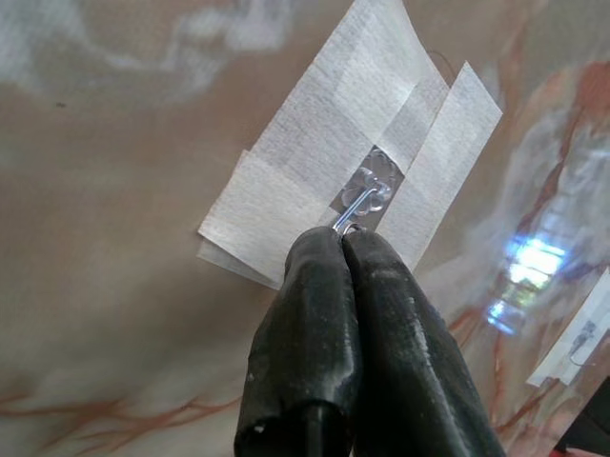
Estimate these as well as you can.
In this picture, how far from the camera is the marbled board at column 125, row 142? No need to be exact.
4 inches
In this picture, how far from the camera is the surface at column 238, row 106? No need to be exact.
4 inches
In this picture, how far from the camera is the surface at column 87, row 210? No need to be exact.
4 inches
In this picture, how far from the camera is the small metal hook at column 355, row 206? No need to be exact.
5 inches
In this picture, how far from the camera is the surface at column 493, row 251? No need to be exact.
8 inches
